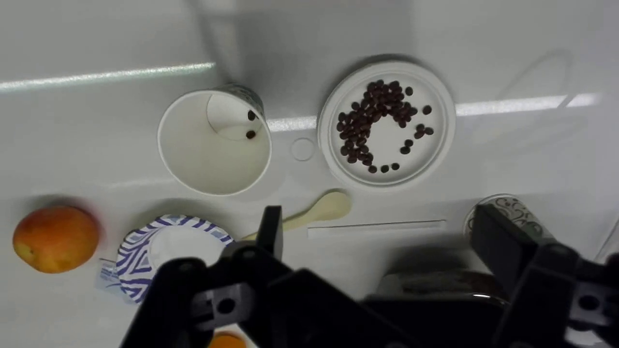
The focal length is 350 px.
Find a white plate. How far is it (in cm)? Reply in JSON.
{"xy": [420, 162], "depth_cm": 41.3}
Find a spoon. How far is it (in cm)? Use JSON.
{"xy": [331, 207], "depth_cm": 42.9}
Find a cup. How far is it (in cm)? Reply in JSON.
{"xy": [213, 134], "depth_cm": 37.7}
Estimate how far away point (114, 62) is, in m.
0.357
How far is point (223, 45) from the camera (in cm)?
35.4
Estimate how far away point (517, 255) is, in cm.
12.7
